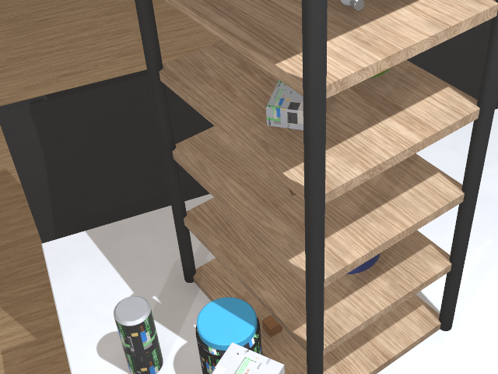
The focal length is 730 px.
The distance between the lens and the jar at (226, 329) is 38.5 in.
The cube at (271, 326) appears at a camera distance of 43.9 in.
The can at (138, 335) is at a depth of 40.6 in.
As the crow flies, the cube at (271, 326) to the spot at pixel (125, 349) is 8.7 in.
The image puts the spot at pixel (116, 242) at a depth of 52.0 in.
From the lens, the spot at pixel (301, 218) is about 36.7 in away.
Of the pair the spot at pixel (125, 349) and the spot at pixel (126, 72), the one farther out is the spot at pixel (126, 72).
In camera coordinates, the spot at pixel (146, 344) has a depth of 41.3 in.
